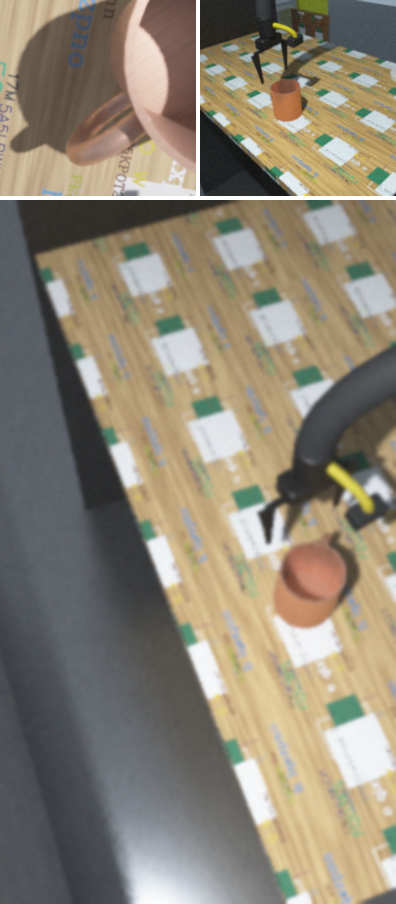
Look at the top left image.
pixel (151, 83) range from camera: 8 inches.
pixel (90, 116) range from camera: 7 inches.
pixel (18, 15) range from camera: 8 inches.
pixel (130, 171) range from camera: 8 inches.
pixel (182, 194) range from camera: 8 inches.
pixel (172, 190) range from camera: 8 inches.
